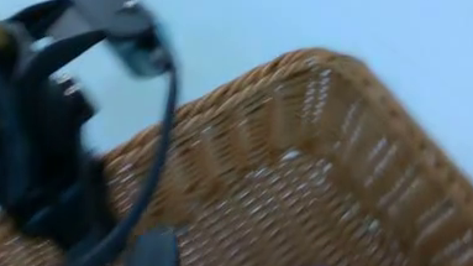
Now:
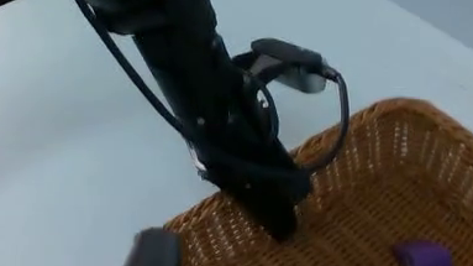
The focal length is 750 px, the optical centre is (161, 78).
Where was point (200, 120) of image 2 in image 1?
moved
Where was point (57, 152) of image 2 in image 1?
hidden
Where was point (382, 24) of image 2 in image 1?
out of view
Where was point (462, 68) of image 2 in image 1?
out of view
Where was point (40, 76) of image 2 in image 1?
out of view
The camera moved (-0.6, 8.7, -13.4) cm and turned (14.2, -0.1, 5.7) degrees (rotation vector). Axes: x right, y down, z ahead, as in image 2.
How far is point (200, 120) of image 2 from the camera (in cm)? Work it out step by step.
Same point in image 1: it moved, so can't triangulate
Estimated depth ≈ 54.8 cm
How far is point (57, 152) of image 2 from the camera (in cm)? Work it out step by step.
Same point in image 1: hidden, so can't triangulate
Estimated depth ≈ 74.7 cm
